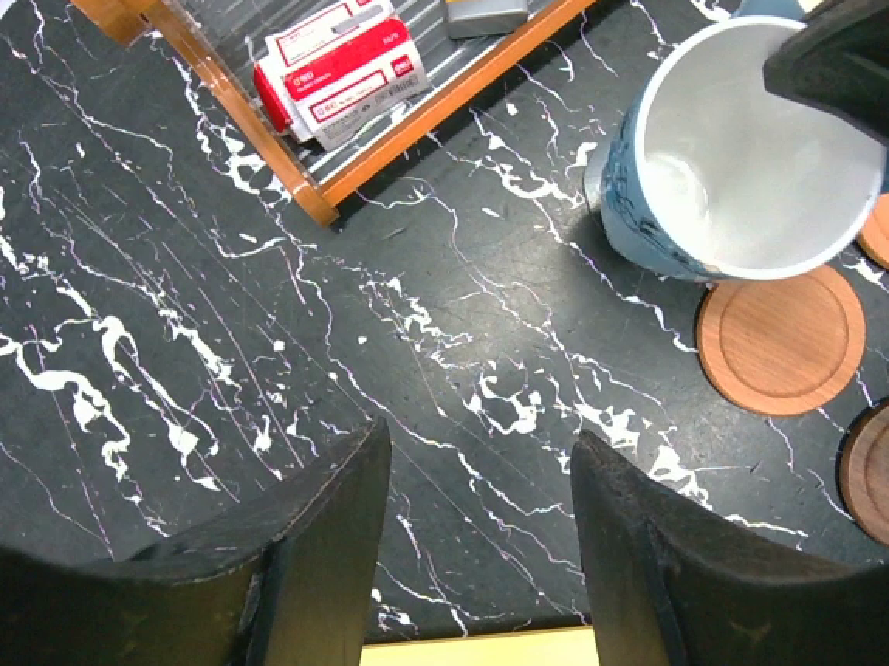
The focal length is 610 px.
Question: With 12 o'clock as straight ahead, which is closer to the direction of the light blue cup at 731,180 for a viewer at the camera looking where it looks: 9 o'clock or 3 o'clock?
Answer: 3 o'clock.

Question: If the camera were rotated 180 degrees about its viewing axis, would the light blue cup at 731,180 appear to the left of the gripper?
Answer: Yes.

